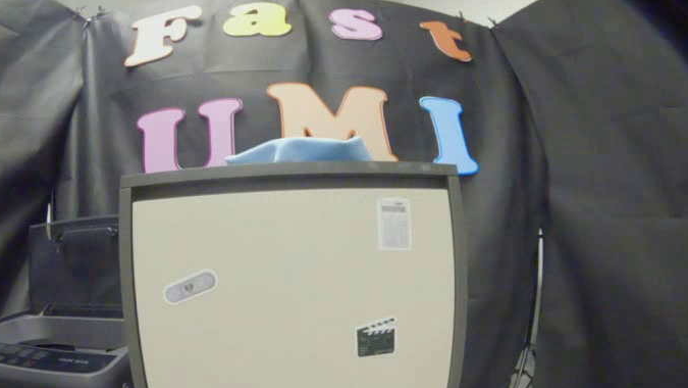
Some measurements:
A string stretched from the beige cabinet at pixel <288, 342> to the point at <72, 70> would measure 109.7 centimeters.
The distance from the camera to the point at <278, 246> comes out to 28.1 centimeters.
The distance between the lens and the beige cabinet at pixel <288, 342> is 25.7 centimeters.
